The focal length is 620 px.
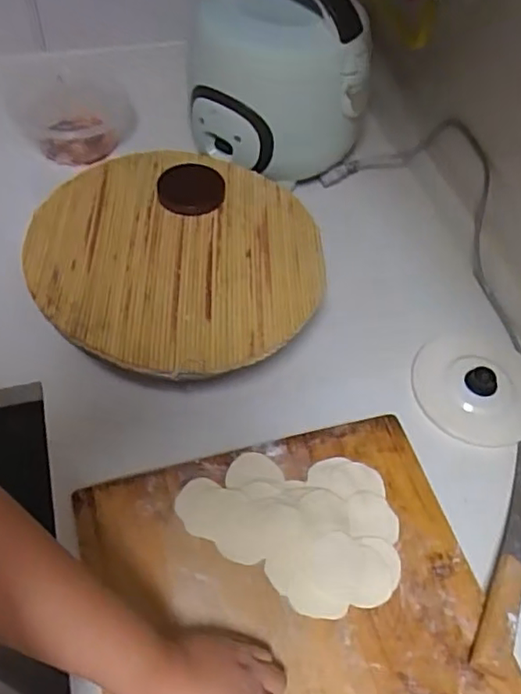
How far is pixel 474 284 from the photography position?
0.794 meters

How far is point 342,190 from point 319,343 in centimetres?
30.3

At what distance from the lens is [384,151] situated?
3.045 feet

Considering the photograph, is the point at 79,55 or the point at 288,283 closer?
the point at 288,283

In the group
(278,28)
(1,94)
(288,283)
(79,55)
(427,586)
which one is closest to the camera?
(427,586)

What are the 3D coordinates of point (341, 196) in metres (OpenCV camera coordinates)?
(0.124, -0.230, 0.945)

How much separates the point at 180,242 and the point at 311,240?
156mm

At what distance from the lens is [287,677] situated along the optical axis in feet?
1.740

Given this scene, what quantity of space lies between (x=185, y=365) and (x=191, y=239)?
18.7cm

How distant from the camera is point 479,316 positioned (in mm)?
767

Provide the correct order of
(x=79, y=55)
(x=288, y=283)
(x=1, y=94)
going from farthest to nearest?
(x=79, y=55) → (x=1, y=94) → (x=288, y=283)

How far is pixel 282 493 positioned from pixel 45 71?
0.722 m

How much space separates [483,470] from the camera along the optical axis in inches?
26.33

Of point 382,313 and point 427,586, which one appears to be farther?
point 382,313

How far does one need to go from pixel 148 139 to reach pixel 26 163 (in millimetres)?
196

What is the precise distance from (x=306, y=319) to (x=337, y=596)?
0.905ft

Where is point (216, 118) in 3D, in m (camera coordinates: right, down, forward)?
(-0.058, -0.301, 0.813)

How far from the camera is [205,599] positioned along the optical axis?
566 mm

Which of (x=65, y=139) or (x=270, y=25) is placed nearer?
(x=270, y=25)

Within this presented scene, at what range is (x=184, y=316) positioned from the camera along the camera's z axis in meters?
0.648

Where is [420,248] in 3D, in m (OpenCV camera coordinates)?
(0.217, -0.133, 0.839)

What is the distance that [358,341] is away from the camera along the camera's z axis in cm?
76.4

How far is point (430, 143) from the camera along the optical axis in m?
0.904
